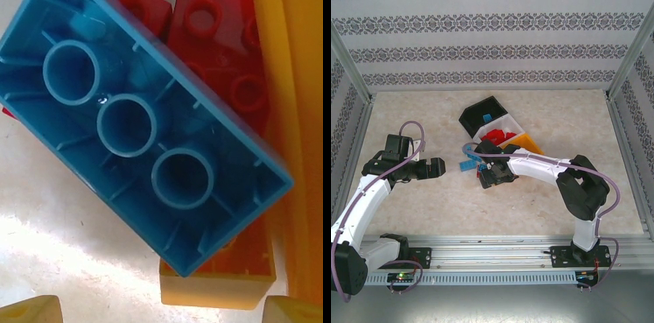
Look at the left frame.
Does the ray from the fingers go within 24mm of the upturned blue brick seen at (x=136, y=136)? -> No.
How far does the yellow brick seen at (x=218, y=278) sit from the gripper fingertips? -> 18mm.
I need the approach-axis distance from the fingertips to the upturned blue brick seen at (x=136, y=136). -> 9mm.
